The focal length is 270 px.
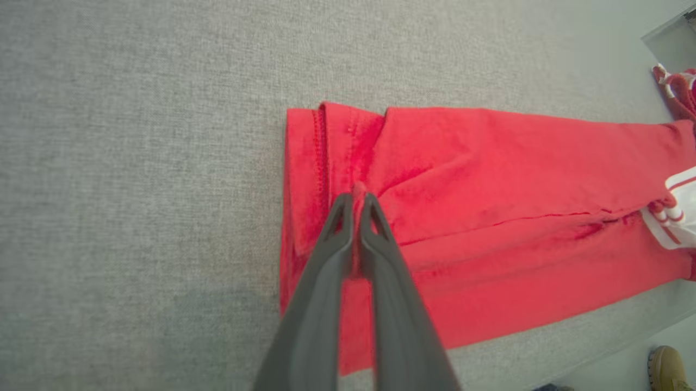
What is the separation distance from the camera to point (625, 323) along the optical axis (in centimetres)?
21.6

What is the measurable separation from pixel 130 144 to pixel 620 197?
31.4 cm

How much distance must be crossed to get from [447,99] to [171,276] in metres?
0.188

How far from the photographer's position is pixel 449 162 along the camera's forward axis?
0.149 meters

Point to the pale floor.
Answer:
(620,364)

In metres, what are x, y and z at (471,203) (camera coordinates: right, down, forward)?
(0.072, 0.010, 0.153)

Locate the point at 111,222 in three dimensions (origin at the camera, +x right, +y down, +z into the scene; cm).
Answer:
(-9.7, 1.5, 10.5)

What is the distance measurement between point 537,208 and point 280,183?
0.530 ft

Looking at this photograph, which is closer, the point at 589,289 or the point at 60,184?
the point at 60,184

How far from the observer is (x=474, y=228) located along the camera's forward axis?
0.150 metres

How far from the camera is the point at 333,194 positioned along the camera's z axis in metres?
0.124

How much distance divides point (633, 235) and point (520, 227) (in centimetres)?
14.3

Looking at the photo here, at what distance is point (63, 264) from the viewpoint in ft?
0.318

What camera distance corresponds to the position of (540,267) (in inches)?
6.68

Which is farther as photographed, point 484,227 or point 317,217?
point 484,227

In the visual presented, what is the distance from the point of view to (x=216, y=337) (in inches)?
4.37

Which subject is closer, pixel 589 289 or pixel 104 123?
pixel 104 123

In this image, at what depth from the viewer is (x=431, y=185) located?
144mm

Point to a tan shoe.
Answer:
[666, 366]
